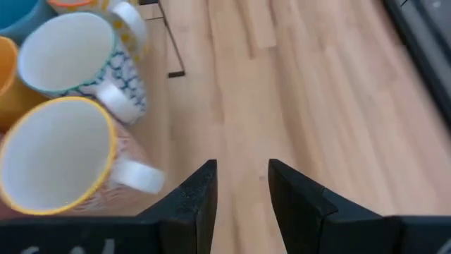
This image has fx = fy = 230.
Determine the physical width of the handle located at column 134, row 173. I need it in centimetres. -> I'd say 1.8 cm.
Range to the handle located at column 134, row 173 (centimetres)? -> Its depth is about 16.1 cm.
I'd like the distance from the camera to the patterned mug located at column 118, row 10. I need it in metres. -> Close to 0.221 m.
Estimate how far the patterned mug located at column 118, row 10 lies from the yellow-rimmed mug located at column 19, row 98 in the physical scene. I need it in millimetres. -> Around 118 mm, point to point.
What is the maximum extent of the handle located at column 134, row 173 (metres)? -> It's about 0.036 m long.
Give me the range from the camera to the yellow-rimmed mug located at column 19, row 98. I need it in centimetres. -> Maybe 19.9 cm.
